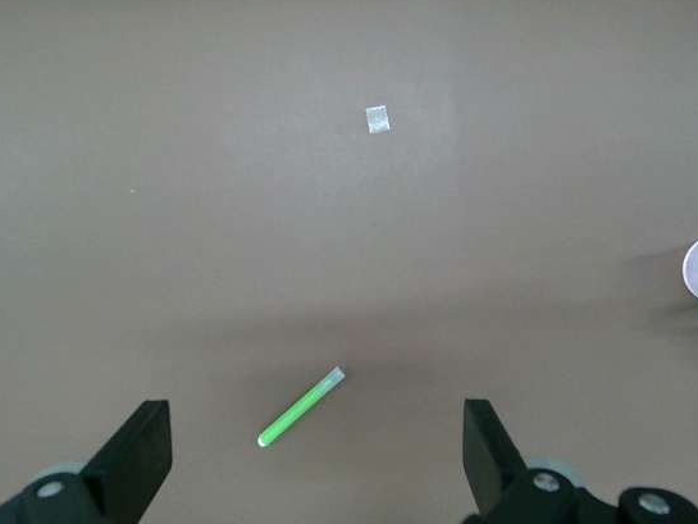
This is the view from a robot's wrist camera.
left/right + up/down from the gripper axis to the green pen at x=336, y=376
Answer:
left 0.7 centimetres, down 15.9 centimetres
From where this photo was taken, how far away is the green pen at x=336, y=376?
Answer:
around 59.4 centimetres
